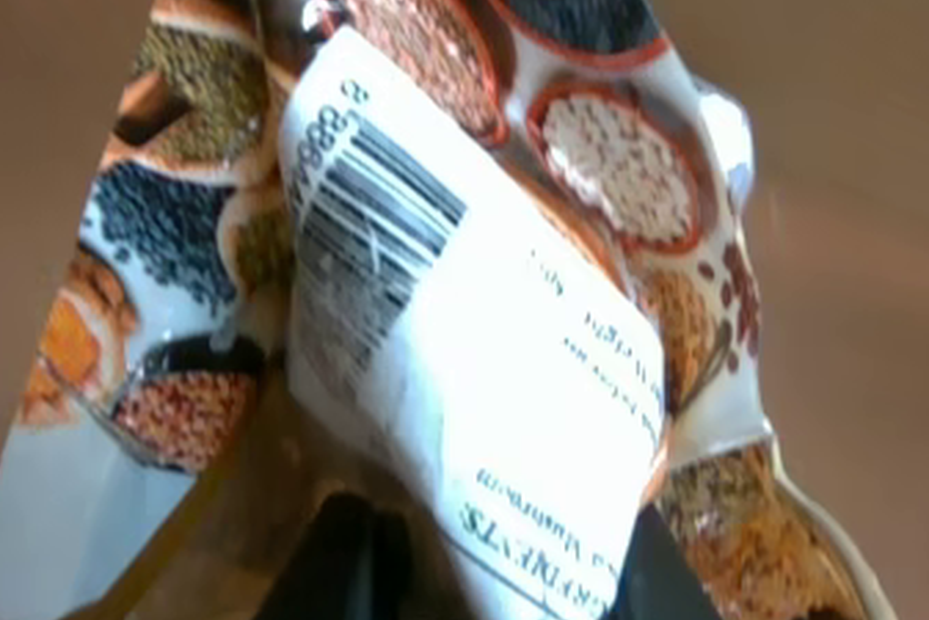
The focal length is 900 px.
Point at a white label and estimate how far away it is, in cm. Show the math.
Position in the image: (472, 359)
Edge pixels: (285, 177), (627, 544)
Size in pixels = √((627 - 285)² + (544 - 177)²) = 502 px
Actual size ≈ 4.8 cm
Distance = focal length × actual size / size in pixels = 900 × 4.8 / 502 = 8.6 cm
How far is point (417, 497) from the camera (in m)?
0.086
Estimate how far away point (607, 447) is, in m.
0.087
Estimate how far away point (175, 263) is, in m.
0.096
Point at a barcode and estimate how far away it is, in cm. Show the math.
Position in the image: (381, 221)
Edge pixels: (306, 213), (415, 284)
Size in pixels = √((415 - 306)² + (284 - 213)²) = 130 px
Actual size ≈ 1.3 cm
Distance = focal length × actual size / size in pixels = 900 × 1.3 / 130 = 9.0 cm
